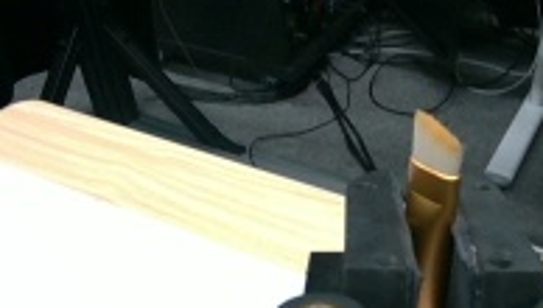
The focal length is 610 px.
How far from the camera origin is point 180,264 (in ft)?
1.37

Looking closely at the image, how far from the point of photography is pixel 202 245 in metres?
0.43

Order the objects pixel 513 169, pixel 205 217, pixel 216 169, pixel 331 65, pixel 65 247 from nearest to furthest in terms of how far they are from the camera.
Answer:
pixel 65 247 < pixel 205 217 < pixel 216 169 < pixel 513 169 < pixel 331 65

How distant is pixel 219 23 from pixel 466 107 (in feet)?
2.37

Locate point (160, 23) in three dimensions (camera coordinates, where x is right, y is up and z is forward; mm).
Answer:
(-290, 352, 1738)

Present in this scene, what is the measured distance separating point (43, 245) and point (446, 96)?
148.0 cm

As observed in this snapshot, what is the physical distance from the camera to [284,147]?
1.64 metres

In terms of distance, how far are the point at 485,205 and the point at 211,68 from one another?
69.12 inches

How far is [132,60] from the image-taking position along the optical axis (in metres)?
1.60

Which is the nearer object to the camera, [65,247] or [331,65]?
[65,247]

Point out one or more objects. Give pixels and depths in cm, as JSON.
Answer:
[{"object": "flat orange brush", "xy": [432, 217], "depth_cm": 8.9}]

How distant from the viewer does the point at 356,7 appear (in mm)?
2016

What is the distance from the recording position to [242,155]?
1.62 metres

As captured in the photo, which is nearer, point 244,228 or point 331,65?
point 244,228

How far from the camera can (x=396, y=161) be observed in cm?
154.4

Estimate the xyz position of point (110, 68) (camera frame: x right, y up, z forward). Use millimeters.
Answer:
(-398, 214, 1637)

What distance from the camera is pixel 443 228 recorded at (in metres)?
0.09

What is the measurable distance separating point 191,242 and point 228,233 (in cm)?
3.9
